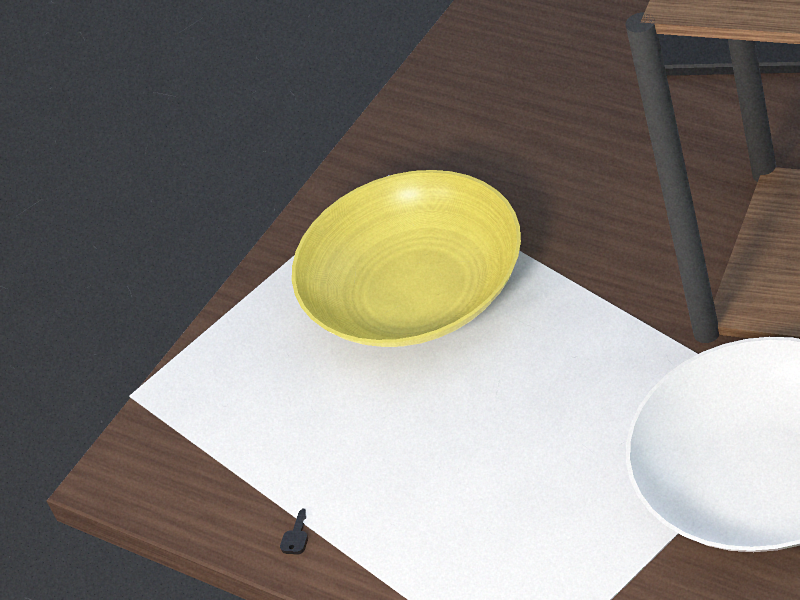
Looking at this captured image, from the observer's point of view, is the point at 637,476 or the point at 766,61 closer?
the point at 637,476

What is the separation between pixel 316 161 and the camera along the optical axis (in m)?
3.188

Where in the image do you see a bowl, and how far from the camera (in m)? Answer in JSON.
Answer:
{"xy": [406, 258], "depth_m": 1.932}

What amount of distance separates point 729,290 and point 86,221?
1.533m

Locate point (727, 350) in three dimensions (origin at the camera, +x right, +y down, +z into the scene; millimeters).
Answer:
(231, 36, 1749)

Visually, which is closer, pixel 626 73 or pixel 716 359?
pixel 716 359

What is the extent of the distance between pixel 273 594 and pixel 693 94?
55.1 cm

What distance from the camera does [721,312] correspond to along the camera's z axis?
5.952 feet

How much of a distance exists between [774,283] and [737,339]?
0.053 meters

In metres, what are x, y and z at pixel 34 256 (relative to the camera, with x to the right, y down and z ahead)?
(-0.471, -0.056, 3.190)

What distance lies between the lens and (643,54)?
1.606 metres

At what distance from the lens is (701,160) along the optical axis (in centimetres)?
193.8

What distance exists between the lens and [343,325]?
1.883 metres

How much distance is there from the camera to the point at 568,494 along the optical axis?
174.3cm

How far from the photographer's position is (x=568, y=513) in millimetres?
1732

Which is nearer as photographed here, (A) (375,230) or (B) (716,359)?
(B) (716,359)

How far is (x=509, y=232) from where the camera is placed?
6.196ft

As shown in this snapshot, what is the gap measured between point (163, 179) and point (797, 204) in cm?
149.5
